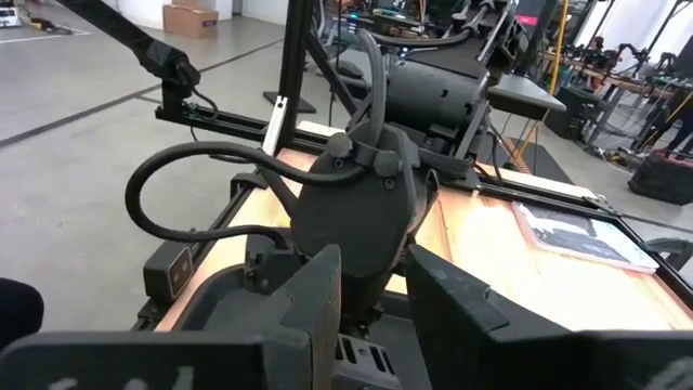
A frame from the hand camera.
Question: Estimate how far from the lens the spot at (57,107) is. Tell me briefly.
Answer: Maybe 262 cm.

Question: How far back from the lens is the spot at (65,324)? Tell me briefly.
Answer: 123 cm.

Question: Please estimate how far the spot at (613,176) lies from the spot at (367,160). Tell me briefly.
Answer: Estimated: 464 cm.

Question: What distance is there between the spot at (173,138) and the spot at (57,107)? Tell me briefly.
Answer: Approximately 94 cm.

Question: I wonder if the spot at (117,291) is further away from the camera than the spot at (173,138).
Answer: no

